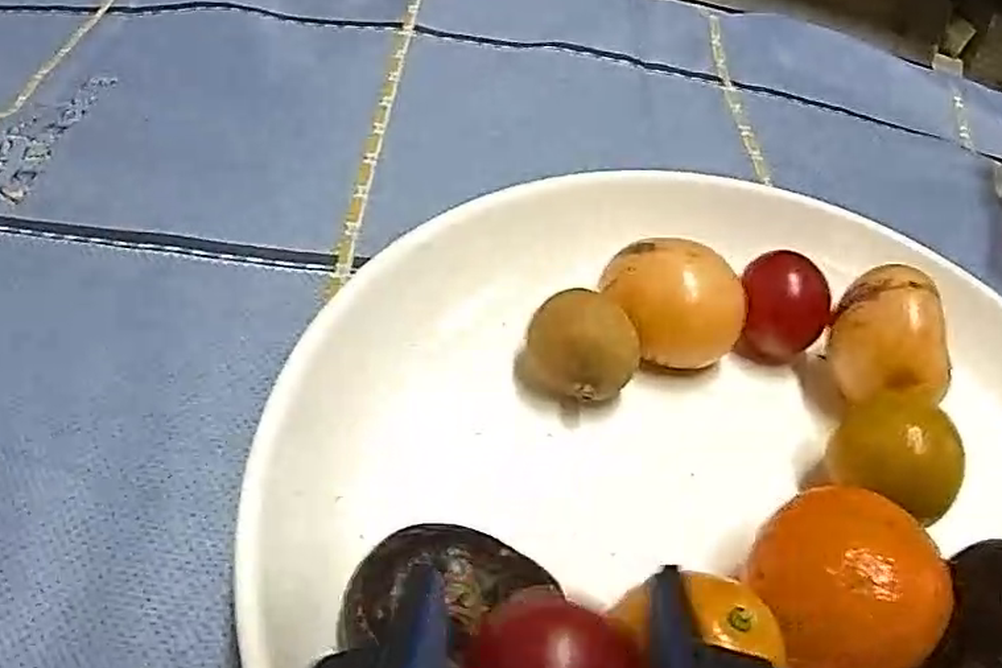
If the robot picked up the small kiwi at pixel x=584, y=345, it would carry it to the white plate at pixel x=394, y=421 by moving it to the left in the frame.
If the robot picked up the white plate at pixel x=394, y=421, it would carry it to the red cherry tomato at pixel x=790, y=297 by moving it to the right in the frame.
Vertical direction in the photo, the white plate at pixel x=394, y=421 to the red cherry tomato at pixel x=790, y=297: up.
